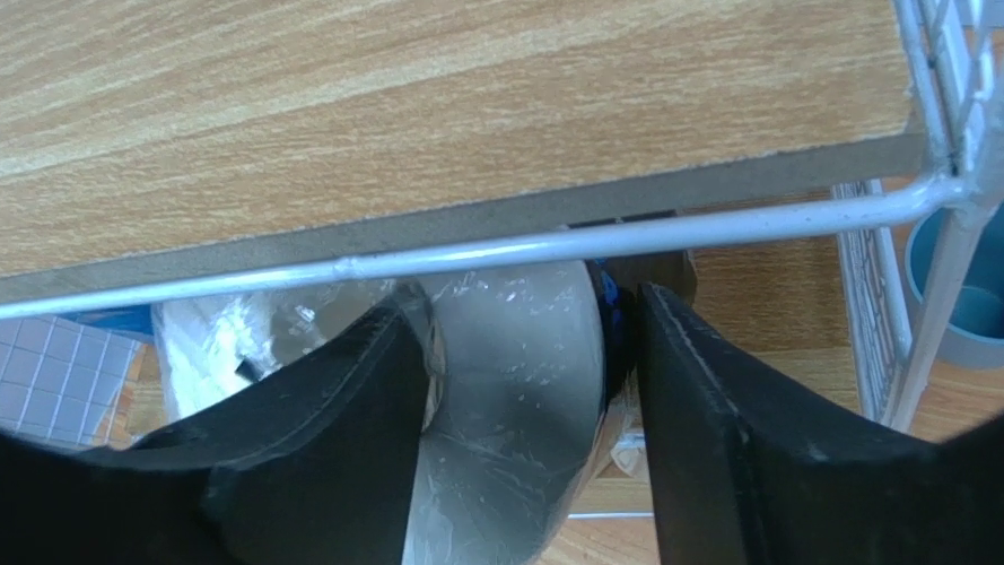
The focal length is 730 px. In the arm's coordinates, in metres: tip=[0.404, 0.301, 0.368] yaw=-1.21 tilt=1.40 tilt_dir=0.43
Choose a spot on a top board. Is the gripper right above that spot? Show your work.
Top board: at (328, 35)
Spot straight below the gripper: (528, 302)
Offset right in the image ≈ -0.004 m
Offset up in the image ≈ 0.015 m
Image right, in the arm's axes = (cos(yaw), sin(yaw)) = (cos(-1.21), sin(-1.21)) = (0.353, -0.936)
Image up, in the arm's axes = (-sin(yaw), cos(yaw)) = (0.936, 0.353)
Move = offset right * image right + offset up * image up = -0.004 * (0.353, -0.936) + 0.015 * (0.936, 0.353) = (0.013, 0.009) m
New position = tip + move = (0.404, 0.301) + (0.013, 0.009) = (0.417, 0.310) m
Distance to move = sqrt(0.013^2 + 0.009^2) = 0.016 m
Lined up (within 0.02 m)? 0.016 < 0.02, so yes
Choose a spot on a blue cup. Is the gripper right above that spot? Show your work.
Blue cup: at (1001, 297)
Spot straight below the gripper: (528, 302)
Offset right in the image ≈ 0.159 m
Offset up in the image ≈ 0.104 m
Image right, in the arm's axes = (cos(yaw), sin(yaw)) = (cos(-1.21), sin(-1.21)) = (0.353, -0.936)
Image up, in the arm's axes = (-sin(yaw), cos(yaw)) = (0.936, 0.353)
Move = offset right * image right + offset up * image up = 0.159 * (0.353, -0.936) + 0.104 * (0.936, 0.353) = (0.153, -0.112) m
New position = tip + move = (0.404, 0.301) + (0.153, -0.112) = (0.557, 0.189) m
Distance to move = sqrt(0.153^2 + (-0.112)^2) = 0.190 m
Lined up (within 0.02 m)? 0.190 >= 0.02, so no
